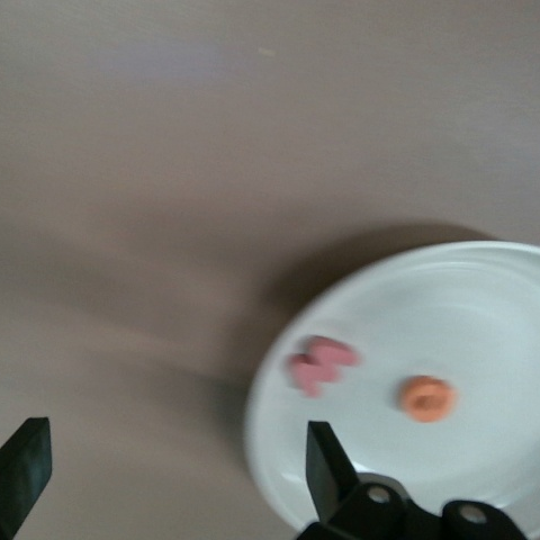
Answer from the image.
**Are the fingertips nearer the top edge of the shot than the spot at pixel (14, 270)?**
No.

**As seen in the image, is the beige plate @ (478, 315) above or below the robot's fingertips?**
The beige plate @ (478, 315) appears above the robot's fingertips in the image.

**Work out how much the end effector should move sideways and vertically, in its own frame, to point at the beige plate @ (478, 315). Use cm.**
Go 14.9 cm to the right and 3.0 cm up.

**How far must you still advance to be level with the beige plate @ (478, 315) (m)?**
Estimated 0.060 m.

